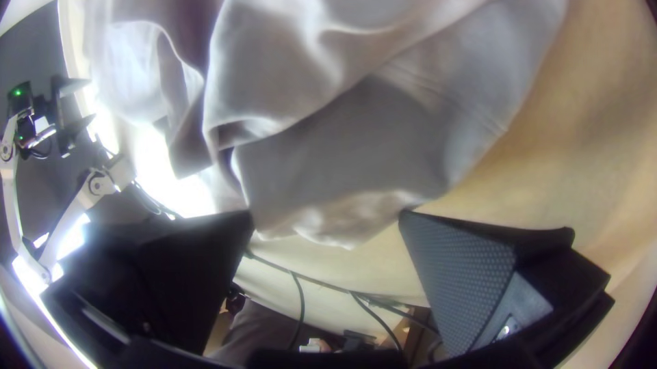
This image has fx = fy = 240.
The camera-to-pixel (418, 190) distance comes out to 9.1 centimeters.
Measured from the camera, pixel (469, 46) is 8.0 centimeters away.
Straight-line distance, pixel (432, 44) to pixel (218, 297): 13.3 centimeters.
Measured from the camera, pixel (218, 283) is 7.1 centimeters away.
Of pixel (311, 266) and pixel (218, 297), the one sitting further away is pixel (311, 266).
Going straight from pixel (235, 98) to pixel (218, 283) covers 6.7 centimeters.
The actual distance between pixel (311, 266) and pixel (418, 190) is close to 20.5 centimeters.
